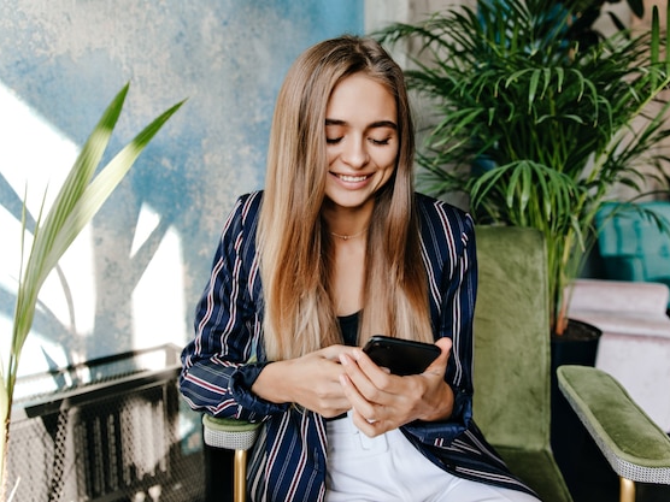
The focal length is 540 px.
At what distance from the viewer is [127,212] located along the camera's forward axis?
159 cm

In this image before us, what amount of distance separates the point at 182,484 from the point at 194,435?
0.63ft

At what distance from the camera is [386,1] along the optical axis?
2.11m

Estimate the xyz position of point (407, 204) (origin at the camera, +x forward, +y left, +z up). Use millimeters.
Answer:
(1115, -151, 97)

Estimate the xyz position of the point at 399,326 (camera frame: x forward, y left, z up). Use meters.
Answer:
(1.08, -0.13, -0.15)

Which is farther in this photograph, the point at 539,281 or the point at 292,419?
the point at 539,281

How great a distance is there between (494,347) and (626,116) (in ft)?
3.03

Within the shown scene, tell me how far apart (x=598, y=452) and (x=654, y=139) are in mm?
1333

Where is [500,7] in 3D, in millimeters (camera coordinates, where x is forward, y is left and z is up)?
(1825, -563, 827)

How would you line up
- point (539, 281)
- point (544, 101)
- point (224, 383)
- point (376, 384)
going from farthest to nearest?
point (544, 101) → point (539, 281) → point (224, 383) → point (376, 384)

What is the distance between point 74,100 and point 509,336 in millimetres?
1334

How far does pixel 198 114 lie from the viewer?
67.1 inches

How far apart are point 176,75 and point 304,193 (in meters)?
0.87

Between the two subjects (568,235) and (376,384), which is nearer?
(376,384)

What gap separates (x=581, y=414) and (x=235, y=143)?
1.30m

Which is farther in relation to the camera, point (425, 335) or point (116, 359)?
point (116, 359)

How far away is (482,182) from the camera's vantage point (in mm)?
1881

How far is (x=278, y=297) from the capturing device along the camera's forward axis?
1.05m

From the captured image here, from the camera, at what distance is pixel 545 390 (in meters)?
1.40

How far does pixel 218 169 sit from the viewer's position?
178cm

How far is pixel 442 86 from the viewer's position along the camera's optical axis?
1845mm

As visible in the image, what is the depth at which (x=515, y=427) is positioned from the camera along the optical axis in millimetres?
1395

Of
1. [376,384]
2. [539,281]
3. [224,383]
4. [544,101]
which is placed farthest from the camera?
[544,101]
